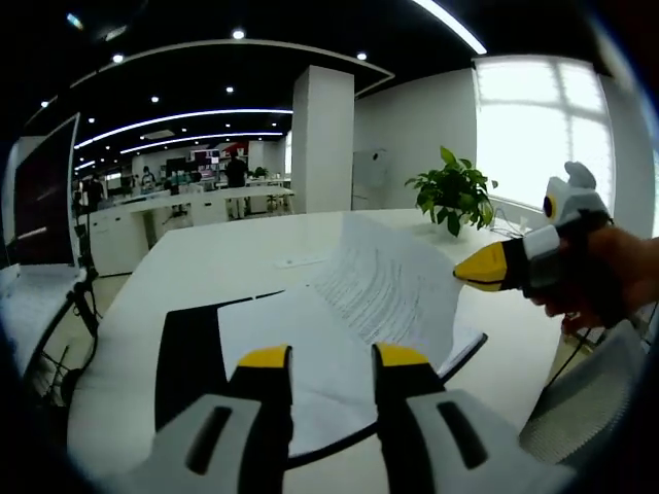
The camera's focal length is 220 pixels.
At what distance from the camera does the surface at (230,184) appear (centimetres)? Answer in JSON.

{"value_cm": 399.5}

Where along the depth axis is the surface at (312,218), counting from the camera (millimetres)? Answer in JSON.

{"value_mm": 1058}

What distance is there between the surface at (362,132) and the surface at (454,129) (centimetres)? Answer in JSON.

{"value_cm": 193.0}

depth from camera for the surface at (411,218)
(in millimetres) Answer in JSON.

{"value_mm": 1174}

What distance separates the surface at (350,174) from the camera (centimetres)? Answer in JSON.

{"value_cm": 306.9}

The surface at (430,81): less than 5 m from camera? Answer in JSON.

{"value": true}

